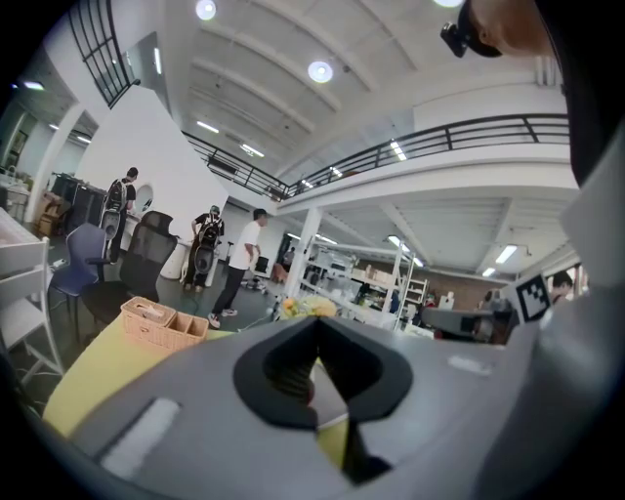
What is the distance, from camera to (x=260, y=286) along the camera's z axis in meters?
3.75

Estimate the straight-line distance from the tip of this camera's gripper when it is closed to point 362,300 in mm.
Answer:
2256

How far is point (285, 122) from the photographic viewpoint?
199.69 inches

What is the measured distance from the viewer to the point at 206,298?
2.21 metres

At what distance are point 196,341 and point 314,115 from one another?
7.02m

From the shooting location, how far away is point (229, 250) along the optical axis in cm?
515.1

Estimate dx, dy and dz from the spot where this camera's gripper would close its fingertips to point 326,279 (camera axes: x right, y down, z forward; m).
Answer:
(0.196, 0.561, 2.442)

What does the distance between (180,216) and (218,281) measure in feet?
5.77

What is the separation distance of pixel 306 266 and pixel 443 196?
2.78 metres

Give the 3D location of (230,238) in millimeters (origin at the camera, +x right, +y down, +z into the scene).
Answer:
(-3205, -241, 5153)

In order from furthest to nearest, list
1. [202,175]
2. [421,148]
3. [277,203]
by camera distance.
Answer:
[277,203] > [202,175] > [421,148]

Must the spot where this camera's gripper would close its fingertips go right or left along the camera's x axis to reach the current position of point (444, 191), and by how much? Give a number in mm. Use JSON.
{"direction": "right", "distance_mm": 1640}

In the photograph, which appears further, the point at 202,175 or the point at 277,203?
the point at 277,203

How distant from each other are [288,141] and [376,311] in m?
7.50

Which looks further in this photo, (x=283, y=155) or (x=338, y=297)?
(x=283, y=155)

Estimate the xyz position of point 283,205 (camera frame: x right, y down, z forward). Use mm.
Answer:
(-1054, -1328, 4776)

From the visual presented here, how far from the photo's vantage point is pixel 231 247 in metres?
5.19

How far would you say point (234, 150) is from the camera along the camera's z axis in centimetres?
631.5

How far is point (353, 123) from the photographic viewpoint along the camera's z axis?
365.4 cm

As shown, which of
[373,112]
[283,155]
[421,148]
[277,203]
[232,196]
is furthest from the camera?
[283,155]

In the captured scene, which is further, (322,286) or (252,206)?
(252,206)

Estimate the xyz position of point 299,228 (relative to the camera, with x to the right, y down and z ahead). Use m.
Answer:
(-0.675, -0.731, 6.211)

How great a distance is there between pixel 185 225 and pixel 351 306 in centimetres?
352.6

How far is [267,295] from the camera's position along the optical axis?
3496 mm

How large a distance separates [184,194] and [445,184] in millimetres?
4513

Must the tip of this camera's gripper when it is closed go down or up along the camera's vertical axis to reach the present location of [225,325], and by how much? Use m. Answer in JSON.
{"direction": "down", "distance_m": 1.079}

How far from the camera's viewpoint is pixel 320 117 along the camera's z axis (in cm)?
477.2
